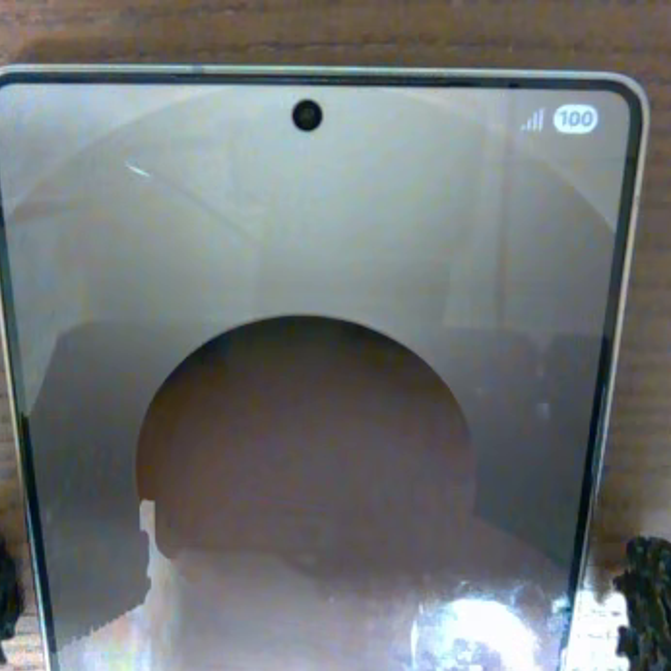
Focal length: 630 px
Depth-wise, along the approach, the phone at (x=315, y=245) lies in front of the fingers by 0.007 metres.
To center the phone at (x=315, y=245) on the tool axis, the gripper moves 0.001 metres to the left and 0.049 metres up.
